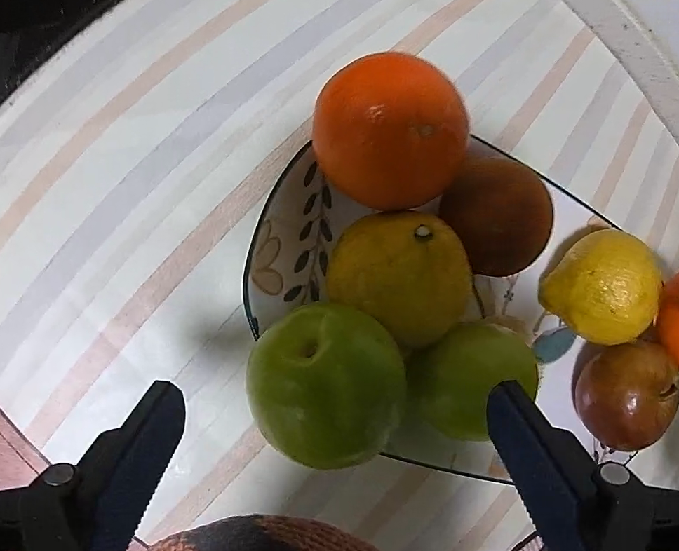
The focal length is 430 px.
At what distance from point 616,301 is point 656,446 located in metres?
0.19

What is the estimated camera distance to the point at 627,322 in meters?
0.18

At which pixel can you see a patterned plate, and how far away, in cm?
(285, 217), 18.1 cm

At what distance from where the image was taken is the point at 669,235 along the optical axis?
272 millimetres

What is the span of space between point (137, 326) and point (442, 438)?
15.4 cm

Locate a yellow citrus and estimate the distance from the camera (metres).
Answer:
(401, 277), 0.150 metres

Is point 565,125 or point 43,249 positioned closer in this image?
point 43,249

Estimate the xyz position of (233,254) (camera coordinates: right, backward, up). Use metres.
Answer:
(-0.049, -0.197, 0.010)

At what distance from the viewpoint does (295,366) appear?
124 millimetres

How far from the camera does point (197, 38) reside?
0.659 feet

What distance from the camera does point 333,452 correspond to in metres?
0.13

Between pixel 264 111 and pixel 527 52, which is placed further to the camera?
pixel 527 52

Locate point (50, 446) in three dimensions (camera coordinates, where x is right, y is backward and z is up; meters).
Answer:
(-0.144, -0.167, -0.086)

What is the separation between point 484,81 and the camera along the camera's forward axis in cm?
23.9

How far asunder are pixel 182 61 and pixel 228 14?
4.0 centimetres

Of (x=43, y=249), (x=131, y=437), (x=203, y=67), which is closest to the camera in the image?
(x=131, y=437)

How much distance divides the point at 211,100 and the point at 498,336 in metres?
0.18

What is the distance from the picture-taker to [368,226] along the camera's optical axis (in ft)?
0.53

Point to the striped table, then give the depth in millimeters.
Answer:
(106, 154), 186 millimeters

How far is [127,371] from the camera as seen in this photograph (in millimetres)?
181

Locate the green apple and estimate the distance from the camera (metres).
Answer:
[327,385], 0.122 metres
